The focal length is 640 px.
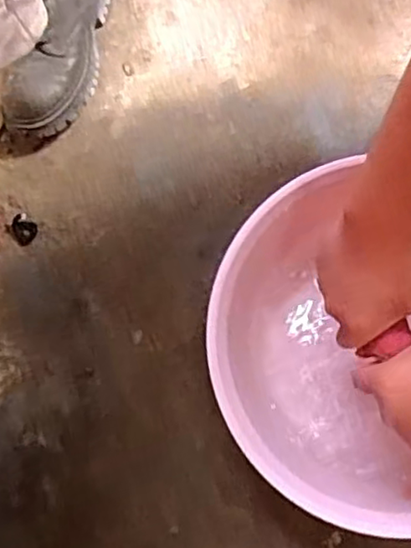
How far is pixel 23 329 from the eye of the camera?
797 millimetres

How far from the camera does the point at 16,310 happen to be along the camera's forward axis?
80.5cm

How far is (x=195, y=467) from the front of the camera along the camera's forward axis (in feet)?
2.421

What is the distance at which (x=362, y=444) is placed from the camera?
68.7 cm

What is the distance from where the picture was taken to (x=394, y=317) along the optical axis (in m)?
0.546

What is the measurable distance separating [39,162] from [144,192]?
0.467ft

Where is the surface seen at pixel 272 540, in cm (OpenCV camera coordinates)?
(7.4, 28.3, 70.8)

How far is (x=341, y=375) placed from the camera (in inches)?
27.98

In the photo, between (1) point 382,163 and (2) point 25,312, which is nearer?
(1) point 382,163

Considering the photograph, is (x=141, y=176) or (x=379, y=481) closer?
(x=379, y=481)

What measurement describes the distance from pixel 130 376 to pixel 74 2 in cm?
45.4

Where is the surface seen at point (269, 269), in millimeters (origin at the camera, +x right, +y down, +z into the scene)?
(74, -6, 741)

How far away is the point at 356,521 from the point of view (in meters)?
0.581

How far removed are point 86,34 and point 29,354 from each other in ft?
1.310

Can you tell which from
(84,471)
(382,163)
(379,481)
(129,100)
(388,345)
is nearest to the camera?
(382,163)

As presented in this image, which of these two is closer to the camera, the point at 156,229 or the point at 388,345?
the point at 388,345

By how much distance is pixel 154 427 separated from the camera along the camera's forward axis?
75.9 centimetres

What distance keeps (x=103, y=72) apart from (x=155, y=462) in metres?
0.486

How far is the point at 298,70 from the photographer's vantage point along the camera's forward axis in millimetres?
818

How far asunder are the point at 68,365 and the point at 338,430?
1.041 ft

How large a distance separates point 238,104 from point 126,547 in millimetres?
529

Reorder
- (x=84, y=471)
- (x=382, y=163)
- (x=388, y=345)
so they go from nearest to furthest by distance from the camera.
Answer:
1. (x=382, y=163)
2. (x=388, y=345)
3. (x=84, y=471)

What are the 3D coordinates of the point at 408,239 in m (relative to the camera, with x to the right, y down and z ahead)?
(0.161, -0.028, 0.495)
